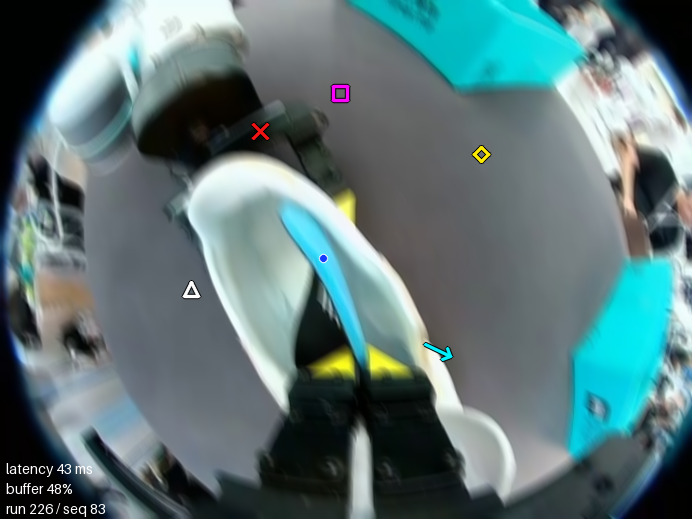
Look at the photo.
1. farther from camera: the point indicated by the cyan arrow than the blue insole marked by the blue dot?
yes
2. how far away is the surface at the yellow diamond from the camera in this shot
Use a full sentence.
The camera is separated from the surface at the yellow diamond by 0.205 metres.
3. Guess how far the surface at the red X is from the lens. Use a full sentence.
Looking through the camera, the surface at the red X is about 0.115 metres away.
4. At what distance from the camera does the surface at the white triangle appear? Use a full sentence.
The surface at the white triangle has a depth from the camera of 0.184 metres.
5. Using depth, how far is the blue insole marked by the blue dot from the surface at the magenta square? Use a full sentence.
The blue insole marked by the blue dot and the surface at the magenta square sit about 0.215 metres from each other.
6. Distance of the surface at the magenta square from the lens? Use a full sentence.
The surface at the magenta square sits 0.196 metres from the camera.
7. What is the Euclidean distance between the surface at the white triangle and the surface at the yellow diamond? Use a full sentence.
The direct distance between the surface at the white triangle and the surface at the yellow diamond works out to 0.340 metres.
